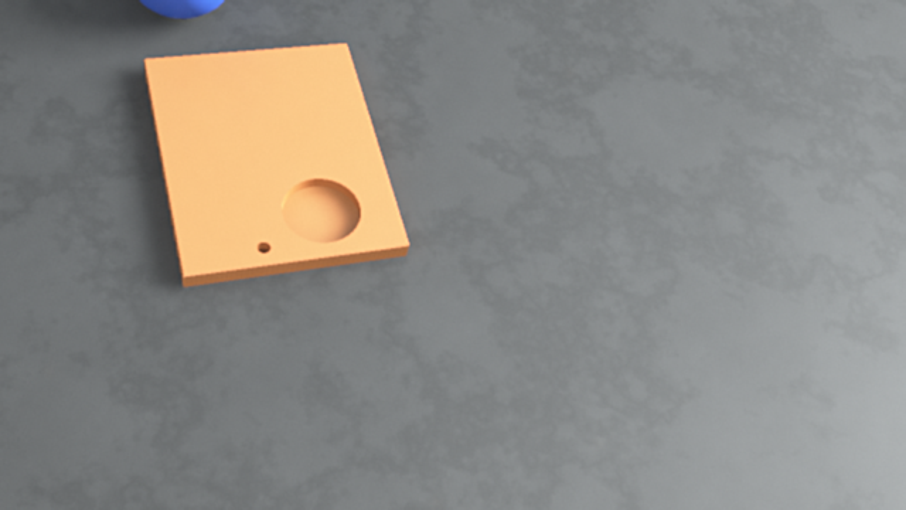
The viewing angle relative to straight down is 36°.
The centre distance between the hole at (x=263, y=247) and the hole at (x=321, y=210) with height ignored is 34 millimeters.
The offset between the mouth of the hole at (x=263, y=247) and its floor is 5 millimeters.
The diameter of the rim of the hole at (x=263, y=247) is 6 millimeters.
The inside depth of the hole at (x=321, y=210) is 6 millimeters.
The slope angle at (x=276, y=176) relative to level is 0°.
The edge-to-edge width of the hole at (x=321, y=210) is 36 millimeters.
